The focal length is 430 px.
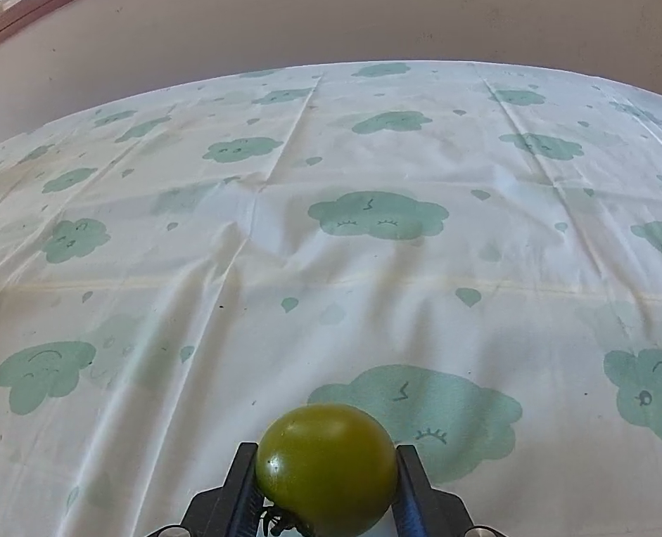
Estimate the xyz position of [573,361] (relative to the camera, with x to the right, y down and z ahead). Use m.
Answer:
(0.095, 0.033, 0.147)

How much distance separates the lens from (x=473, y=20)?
0.625 metres

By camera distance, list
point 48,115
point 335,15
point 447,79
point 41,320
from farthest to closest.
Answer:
point 48,115, point 335,15, point 447,79, point 41,320

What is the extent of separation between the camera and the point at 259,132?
0.354 metres

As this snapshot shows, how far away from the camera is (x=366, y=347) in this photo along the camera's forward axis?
0.164 meters

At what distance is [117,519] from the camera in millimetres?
116

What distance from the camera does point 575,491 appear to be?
10.9 cm

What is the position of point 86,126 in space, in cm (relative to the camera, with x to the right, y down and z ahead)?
(-33.0, -21.0, 50.6)

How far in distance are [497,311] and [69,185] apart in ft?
1.224

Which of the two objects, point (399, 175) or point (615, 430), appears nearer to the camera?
point (615, 430)

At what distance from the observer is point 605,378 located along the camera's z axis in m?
0.139

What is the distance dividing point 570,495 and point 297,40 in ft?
2.525

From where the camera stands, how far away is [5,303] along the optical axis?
0.225 meters

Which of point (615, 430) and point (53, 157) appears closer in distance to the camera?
point (615, 430)

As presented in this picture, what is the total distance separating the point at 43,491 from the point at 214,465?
0.250 ft

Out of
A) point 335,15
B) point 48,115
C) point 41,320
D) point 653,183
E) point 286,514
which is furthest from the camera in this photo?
point 48,115

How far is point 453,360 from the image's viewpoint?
0.155 meters

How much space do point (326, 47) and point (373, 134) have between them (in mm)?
477

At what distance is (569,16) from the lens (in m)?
0.576

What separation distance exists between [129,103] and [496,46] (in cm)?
59.1

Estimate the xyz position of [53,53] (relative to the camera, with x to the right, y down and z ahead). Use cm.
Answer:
(-59.5, -50.8, 72.6)

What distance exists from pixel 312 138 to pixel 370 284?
175 millimetres

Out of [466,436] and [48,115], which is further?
[48,115]
